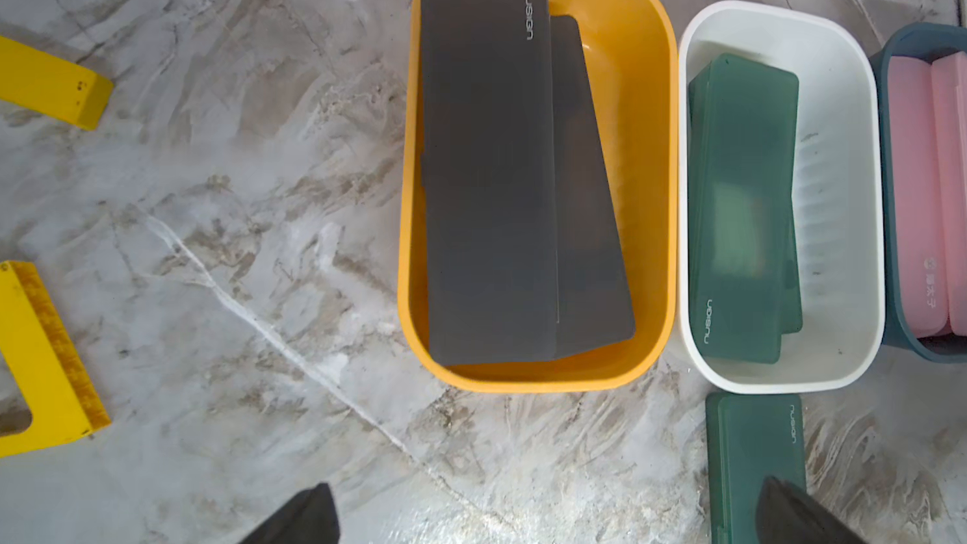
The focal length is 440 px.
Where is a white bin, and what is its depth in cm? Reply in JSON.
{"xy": [803, 44], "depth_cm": 32.0}
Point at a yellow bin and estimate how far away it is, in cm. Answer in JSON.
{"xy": [613, 4], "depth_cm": 28.9}
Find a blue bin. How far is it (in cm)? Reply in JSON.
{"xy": [928, 41], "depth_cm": 34.2}
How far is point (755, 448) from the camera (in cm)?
32.2
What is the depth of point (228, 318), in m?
0.266
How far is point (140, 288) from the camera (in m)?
0.256
